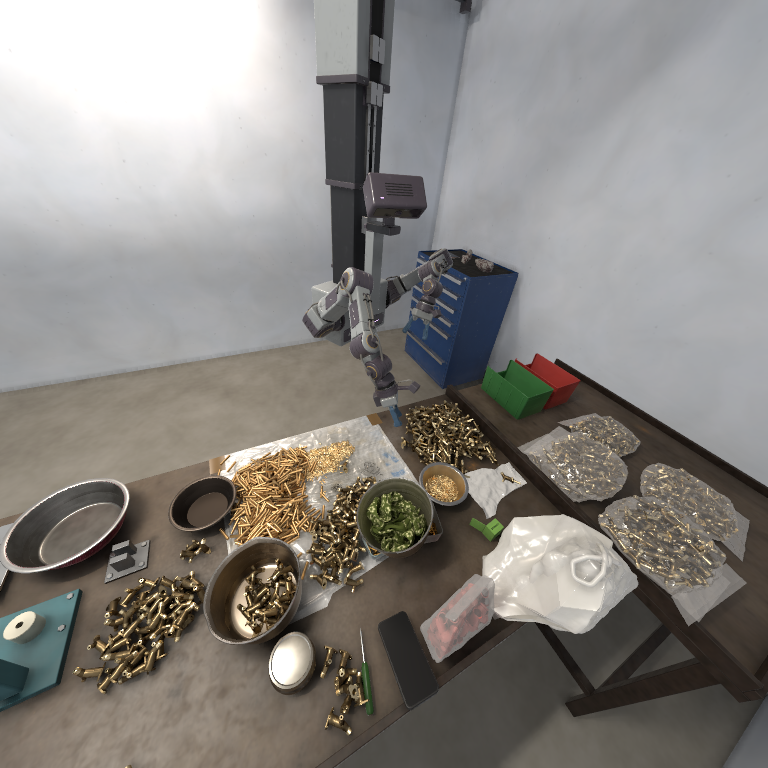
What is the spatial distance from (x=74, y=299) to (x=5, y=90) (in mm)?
1072

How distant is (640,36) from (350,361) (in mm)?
2511

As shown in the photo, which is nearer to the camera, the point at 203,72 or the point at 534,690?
the point at 534,690

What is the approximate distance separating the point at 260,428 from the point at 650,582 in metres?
2.041

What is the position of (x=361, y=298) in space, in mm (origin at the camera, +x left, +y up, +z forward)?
(64, 242, 841)

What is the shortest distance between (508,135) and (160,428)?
3.102 meters

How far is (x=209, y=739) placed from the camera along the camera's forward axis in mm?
514

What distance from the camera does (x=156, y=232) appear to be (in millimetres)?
2029

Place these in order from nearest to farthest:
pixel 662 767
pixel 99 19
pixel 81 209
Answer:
pixel 662 767, pixel 99 19, pixel 81 209

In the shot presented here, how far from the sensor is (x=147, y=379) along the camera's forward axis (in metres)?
2.399

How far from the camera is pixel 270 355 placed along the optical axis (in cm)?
280.8

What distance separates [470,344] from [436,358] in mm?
297

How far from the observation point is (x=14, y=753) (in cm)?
48.7

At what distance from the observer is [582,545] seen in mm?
637

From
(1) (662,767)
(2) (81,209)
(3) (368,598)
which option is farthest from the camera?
(2) (81,209)

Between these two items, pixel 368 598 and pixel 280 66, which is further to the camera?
pixel 280 66

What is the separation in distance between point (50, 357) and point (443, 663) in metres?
3.089

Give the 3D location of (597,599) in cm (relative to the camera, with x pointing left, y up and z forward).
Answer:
(-40.3, -40.6, 56.0)

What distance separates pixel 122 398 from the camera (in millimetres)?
2208

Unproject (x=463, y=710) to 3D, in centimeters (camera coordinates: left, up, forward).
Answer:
(-29.1, -119.4, 108.7)

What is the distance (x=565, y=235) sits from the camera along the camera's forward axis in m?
1.845

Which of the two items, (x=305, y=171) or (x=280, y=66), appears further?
(x=305, y=171)

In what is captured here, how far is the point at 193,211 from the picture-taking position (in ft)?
6.731
